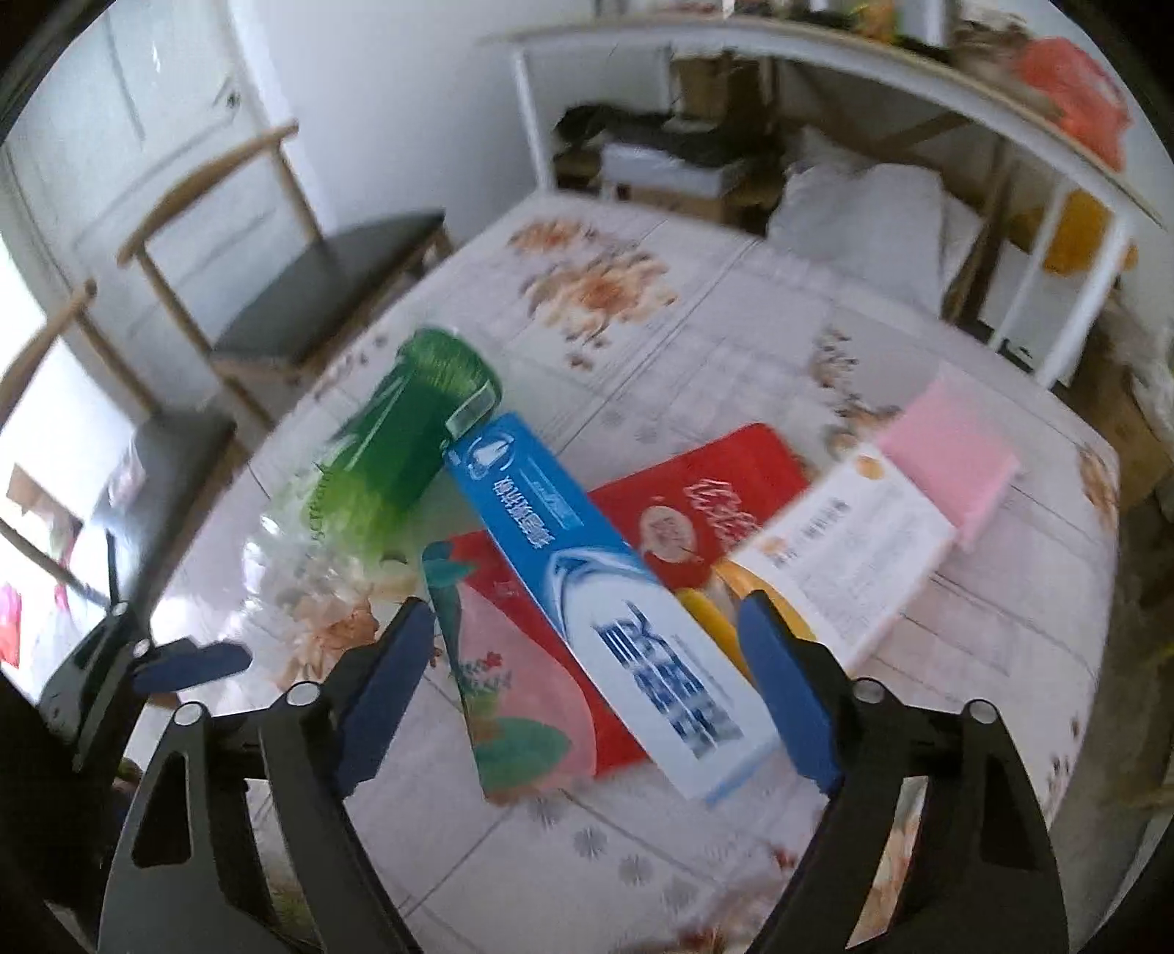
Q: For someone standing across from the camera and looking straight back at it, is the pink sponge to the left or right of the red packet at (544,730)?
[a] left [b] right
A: a
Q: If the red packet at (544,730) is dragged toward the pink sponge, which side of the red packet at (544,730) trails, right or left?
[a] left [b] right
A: a
